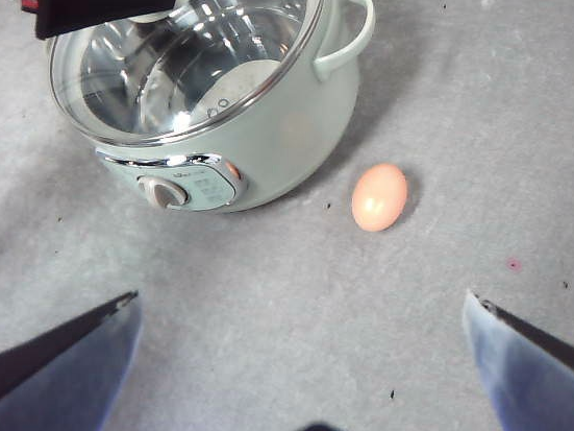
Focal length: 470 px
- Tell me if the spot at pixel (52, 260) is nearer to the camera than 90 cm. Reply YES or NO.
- YES
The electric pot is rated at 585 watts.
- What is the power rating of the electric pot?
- 585 watts
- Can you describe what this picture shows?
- A pale green electric pot with a clear lid and a brown egg sit on a grey surface, with gripper fingers at the lower edges of the view.
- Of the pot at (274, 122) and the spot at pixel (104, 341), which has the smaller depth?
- It looks like the spot at pixel (104, 341) is nearer.
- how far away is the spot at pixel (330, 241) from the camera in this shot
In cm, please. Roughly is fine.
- 40 cm from the camera.
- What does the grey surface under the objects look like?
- It is mottled grey with a few small dark specks and a pinkish spot.
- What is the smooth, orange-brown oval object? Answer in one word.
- Egg
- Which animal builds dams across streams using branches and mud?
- The beaver
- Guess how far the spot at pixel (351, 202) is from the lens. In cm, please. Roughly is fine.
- 41 cm.
